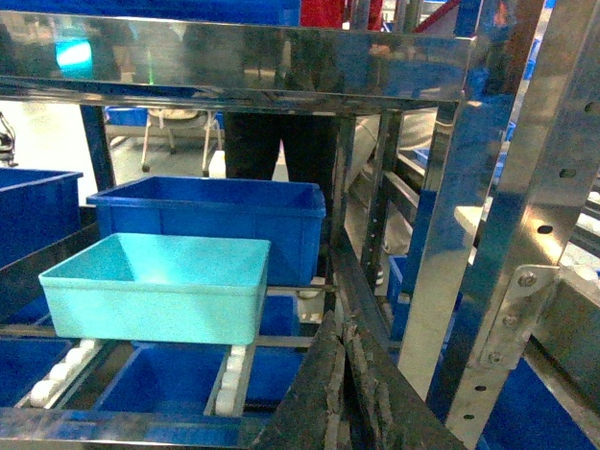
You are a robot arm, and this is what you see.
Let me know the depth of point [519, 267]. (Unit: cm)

34 centimeters.

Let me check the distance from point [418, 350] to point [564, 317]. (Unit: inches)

5 inches.

